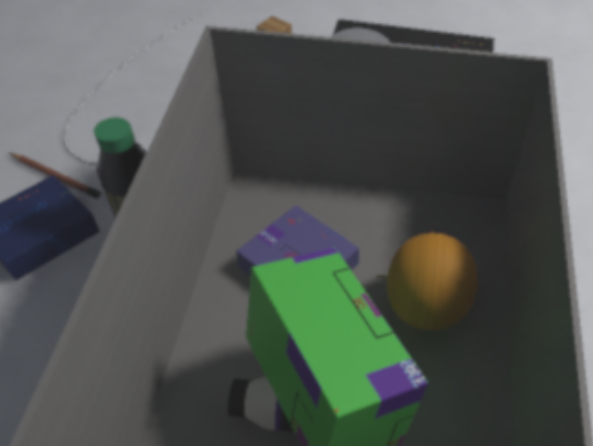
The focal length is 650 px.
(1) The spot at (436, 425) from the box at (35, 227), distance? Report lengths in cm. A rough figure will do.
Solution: 41 cm.
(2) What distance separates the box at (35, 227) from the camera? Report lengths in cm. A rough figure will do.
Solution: 64 cm.
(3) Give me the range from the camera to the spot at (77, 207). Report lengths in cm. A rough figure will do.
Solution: 65 cm.
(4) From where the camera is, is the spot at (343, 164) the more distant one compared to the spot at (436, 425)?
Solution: Yes.
